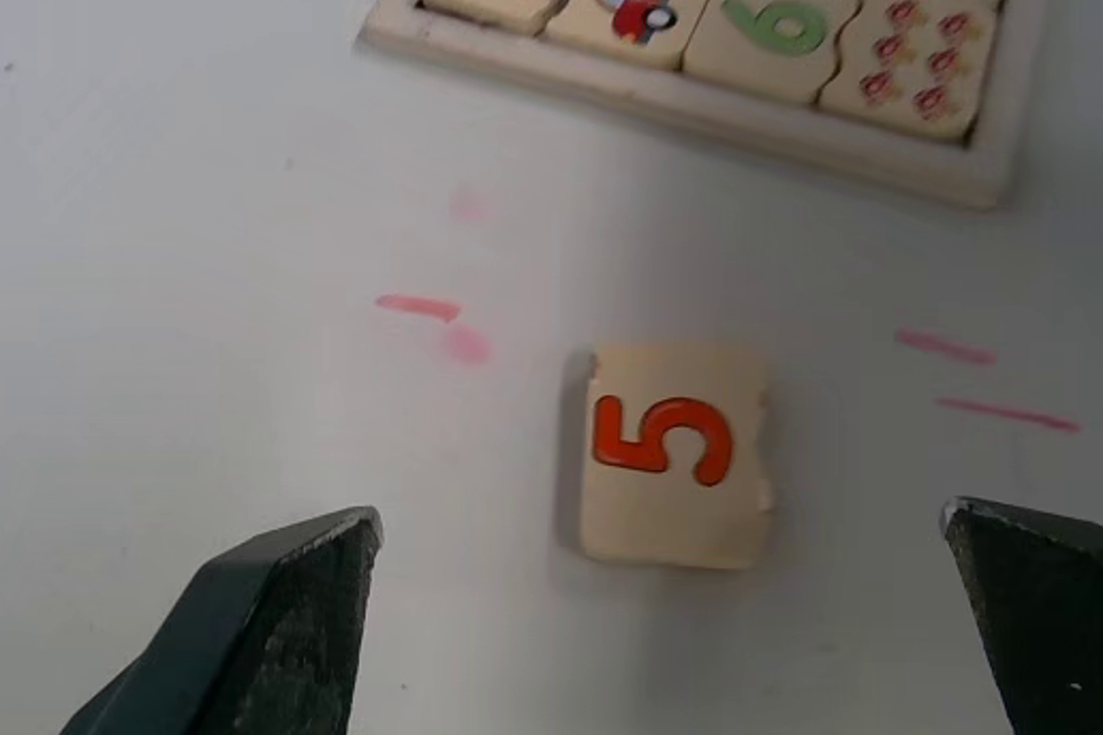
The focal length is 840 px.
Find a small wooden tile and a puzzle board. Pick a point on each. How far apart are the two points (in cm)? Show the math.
Small wooden tile: at (674, 486), depth ≈ 12.5 cm
Puzzle board: at (873, 54), depth ≈ 16.2 cm
Offset across the image ≈ 9.3 cm
Depth offset = 16.2 - 12.5 = 3.7 cm
Distance = √(offset across the image² + depth offset²) = √(9.3² + 3.7²) = 10.0 cm
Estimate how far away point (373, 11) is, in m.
0.169
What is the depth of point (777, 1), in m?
0.167
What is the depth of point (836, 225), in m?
0.150
